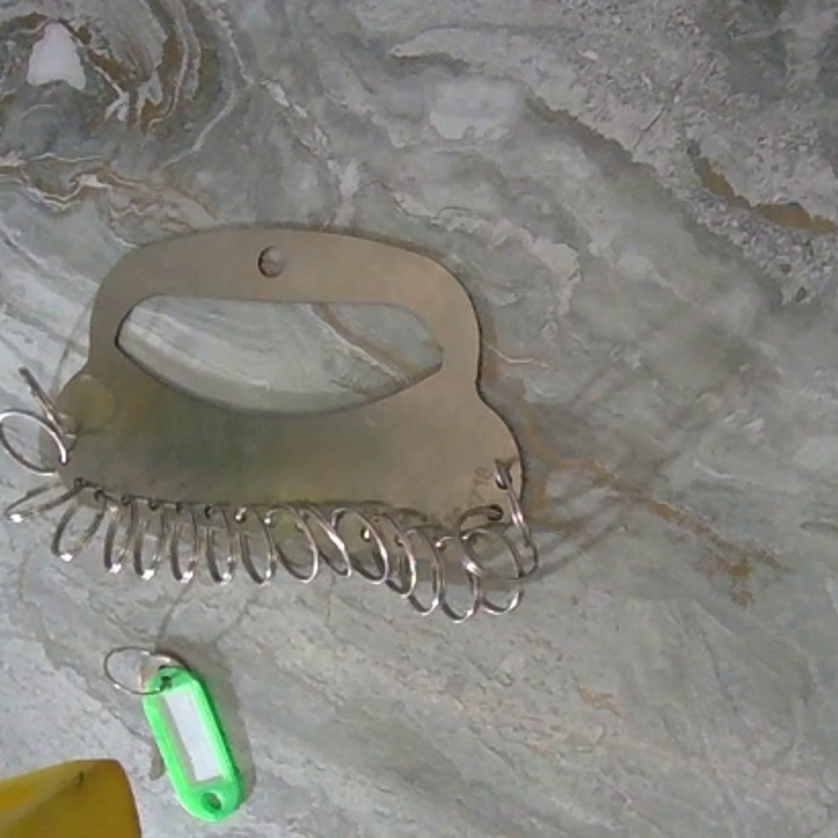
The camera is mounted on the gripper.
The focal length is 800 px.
[request] how long is the green key tag located at column 177, row 703
[reply] 0.049 meters.
